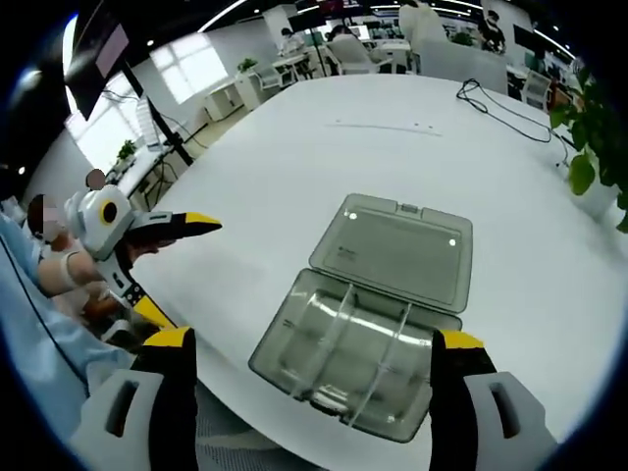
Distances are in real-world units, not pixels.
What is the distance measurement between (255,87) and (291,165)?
351.6 cm

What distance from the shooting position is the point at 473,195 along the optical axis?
24.2 centimetres

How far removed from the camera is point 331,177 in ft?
1.13

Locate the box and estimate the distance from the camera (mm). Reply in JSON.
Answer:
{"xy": [353, 353], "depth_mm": 185}

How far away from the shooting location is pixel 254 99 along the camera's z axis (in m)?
2.93

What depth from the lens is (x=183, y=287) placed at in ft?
0.98

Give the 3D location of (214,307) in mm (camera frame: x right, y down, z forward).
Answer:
(-143, 96, 261)

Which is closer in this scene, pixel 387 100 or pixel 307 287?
pixel 307 287

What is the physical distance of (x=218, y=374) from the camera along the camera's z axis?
0.20 m

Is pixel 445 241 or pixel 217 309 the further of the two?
pixel 217 309

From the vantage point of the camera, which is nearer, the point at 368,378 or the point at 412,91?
the point at 368,378

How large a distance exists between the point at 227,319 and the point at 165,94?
5.03m

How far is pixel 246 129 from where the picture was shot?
0.64 metres

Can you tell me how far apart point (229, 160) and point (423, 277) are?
543 mm

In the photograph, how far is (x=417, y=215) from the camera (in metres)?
0.22

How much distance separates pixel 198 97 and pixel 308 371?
17.147 ft

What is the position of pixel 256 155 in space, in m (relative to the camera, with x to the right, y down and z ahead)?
(-0.145, -0.211, 0.474)

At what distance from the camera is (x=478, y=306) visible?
0.17 m
